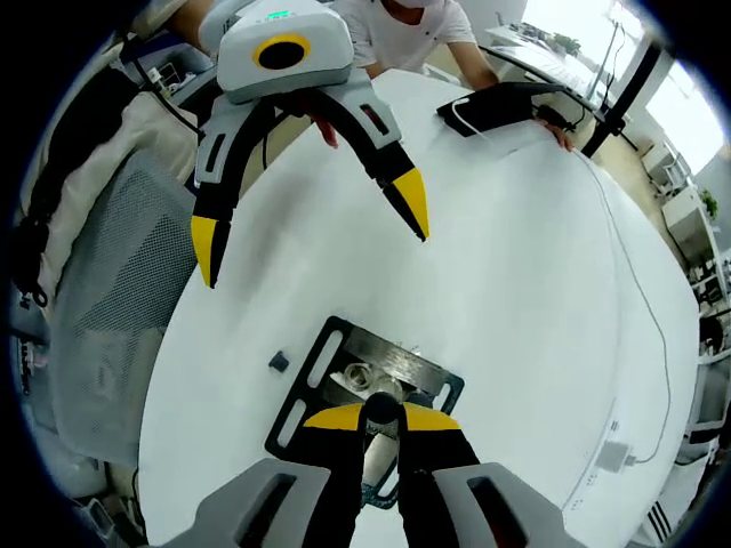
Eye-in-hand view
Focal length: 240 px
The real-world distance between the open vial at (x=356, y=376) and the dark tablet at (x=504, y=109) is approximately 43 centimetres.
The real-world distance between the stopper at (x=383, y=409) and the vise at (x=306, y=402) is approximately 10 centimetres.
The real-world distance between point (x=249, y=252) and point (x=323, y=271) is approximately 9 centimetres.
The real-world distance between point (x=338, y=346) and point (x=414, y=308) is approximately 7 centimetres.
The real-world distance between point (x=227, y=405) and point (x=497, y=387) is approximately 26 centimetres.
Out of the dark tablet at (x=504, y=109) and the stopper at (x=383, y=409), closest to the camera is the stopper.
